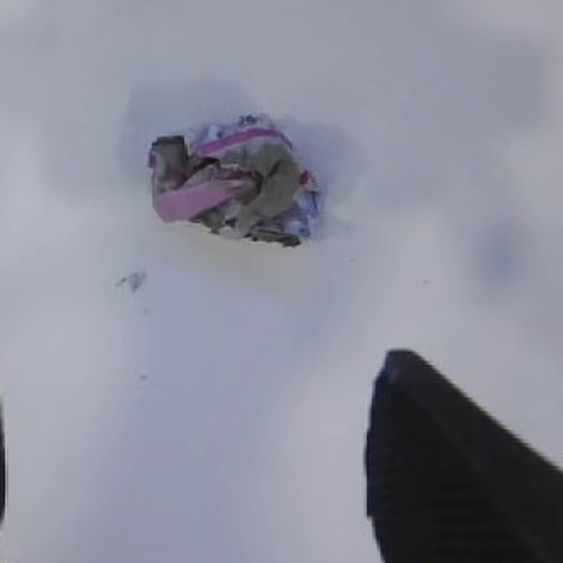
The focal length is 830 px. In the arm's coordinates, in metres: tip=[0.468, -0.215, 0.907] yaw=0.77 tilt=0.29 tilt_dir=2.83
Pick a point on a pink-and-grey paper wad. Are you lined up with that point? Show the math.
Pink-and-grey paper wad: at (229, 181)
Spot straight below the gripper: (223, 236)
Error right in the image ≈ 0.002 m
Error up in the image ≈ 0.015 m
Image right, in the arm's axes = (cos(yaw), sin(yaw)) = (cos(0.77), sin(0.77)) = (0.718, 0.696)
Image up, in the arm's axes = (-sin(yaw), cos(yaw)) = (-0.696, 0.718)
Move = error right · image right + error up · image up = 0.002 · (0.718, 0.696) + 0.015 · (-0.696, 0.718) = (-0.009, 0.012) m
Goal = tip + move = (0.468, -0.215) + (-0.009, 0.012) = (0.459, -0.203) m
Distance to move = √((-0.009)² + 0.012²) = 0.015 m
Lined up (within 0.02 m)? 0.015 < 0.02, so yes
